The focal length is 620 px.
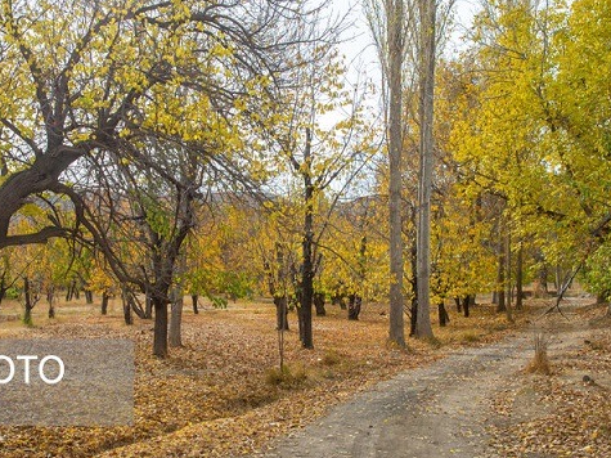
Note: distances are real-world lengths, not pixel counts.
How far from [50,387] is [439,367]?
8.25m

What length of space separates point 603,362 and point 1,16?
1298 centimetres

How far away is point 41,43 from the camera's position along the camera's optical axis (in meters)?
6.77

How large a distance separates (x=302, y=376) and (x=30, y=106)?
8.05 m

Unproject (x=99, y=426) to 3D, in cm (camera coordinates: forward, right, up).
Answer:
(954, -314, -299)

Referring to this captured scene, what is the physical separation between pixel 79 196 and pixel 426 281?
1241 cm

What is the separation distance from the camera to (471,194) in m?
18.5

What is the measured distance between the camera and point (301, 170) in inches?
308

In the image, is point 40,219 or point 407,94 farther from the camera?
point 407,94

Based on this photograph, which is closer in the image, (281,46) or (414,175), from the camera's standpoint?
(281,46)

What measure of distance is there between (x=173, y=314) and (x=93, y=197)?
10101 millimetres

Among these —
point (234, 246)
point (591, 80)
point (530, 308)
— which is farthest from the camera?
point (530, 308)

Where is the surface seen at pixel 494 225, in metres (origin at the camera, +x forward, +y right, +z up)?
(26.32, 7.98, 0.17)

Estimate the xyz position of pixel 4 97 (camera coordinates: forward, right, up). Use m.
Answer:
(6.38, -3.20, 1.40)

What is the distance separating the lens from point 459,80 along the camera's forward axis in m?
24.6

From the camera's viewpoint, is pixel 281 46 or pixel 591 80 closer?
pixel 281 46

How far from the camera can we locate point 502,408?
32.0 ft

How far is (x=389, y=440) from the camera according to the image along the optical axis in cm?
807

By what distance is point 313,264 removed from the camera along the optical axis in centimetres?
1855

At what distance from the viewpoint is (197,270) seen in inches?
509

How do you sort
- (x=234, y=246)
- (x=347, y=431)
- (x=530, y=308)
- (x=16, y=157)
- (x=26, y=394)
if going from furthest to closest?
(x=530, y=308) → (x=234, y=246) → (x=26, y=394) → (x=347, y=431) → (x=16, y=157)

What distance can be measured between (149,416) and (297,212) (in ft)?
14.9

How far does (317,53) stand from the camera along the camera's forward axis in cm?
789
